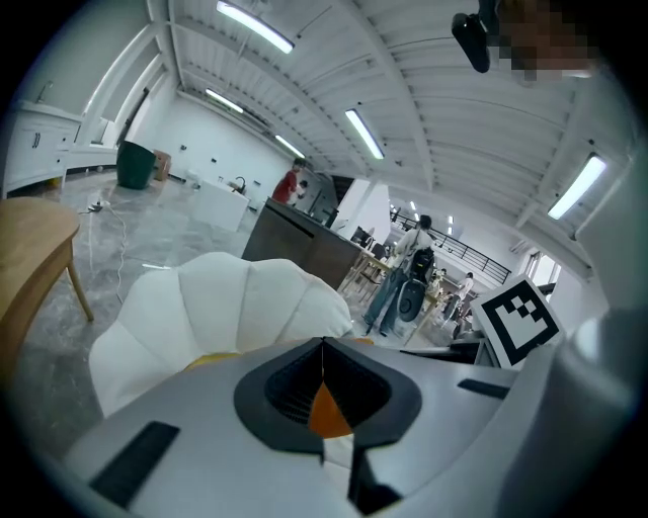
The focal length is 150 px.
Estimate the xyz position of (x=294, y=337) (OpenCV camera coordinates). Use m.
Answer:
(-0.101, 0.278, 0.515)

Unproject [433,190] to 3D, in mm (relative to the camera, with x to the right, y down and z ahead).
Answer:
(2422, -1521, 2726)

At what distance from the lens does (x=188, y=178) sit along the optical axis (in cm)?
343.1

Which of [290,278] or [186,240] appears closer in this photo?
[290,278]

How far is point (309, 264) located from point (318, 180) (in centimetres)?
508.8

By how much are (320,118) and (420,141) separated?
6.771 ft

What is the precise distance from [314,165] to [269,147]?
5.220ft

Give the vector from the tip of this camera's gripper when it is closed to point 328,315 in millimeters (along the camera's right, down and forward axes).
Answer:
(16, 153, 448)

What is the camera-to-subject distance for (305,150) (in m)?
4.317

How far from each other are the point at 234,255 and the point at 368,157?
379.6 centimetres

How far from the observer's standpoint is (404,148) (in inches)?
92.16

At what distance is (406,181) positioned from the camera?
313.9 cm

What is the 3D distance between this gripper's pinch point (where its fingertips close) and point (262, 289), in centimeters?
47.5

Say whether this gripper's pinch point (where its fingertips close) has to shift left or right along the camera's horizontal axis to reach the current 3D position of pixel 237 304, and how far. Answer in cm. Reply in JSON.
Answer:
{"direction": "left", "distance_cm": 30.4}

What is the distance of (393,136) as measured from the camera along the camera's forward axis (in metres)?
2.197

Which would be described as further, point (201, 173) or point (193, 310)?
point (201, 173)

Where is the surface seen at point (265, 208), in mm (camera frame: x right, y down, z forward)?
(-471, -434, 1205)

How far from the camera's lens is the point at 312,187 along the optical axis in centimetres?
517.2

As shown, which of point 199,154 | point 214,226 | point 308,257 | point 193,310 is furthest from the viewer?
point 199,154

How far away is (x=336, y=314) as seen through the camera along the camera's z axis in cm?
57.2

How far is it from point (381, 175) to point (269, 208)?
367.6 cm

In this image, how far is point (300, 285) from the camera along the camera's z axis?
0.586 meters

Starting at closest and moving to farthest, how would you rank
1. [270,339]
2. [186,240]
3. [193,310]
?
[193,310] < [270,339] < [186,240]

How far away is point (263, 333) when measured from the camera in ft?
1.650

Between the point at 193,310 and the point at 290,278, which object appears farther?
the point at 290,278

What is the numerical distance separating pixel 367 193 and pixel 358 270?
8.075 feet

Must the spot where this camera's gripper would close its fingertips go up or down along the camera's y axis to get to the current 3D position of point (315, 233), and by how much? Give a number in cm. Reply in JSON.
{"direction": "up", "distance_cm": 19.4}
